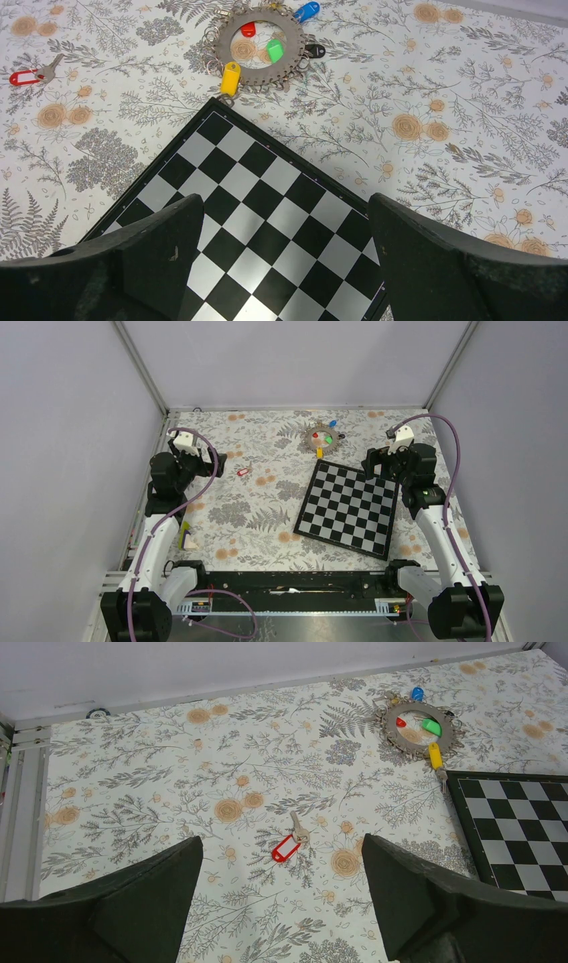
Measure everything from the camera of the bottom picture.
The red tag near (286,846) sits 25.3 centimeters from the gripper's fingertips.
